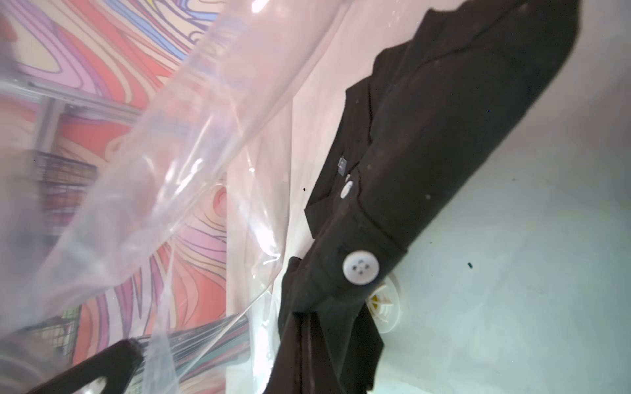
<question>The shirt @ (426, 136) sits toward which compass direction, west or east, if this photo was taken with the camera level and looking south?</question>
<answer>west</answer>
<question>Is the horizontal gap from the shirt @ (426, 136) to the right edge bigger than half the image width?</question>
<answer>no</answer>
